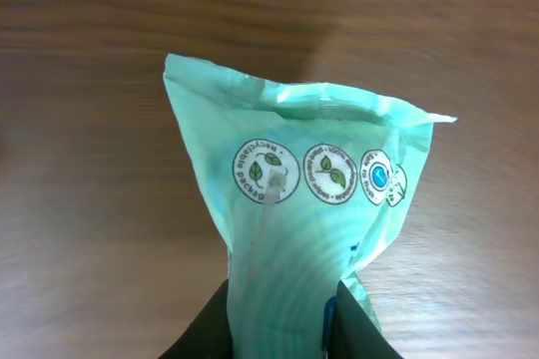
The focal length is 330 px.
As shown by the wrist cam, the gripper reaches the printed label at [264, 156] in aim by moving up.
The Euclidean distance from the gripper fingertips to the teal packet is four centimetres.
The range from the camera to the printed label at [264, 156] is nine centimetres.
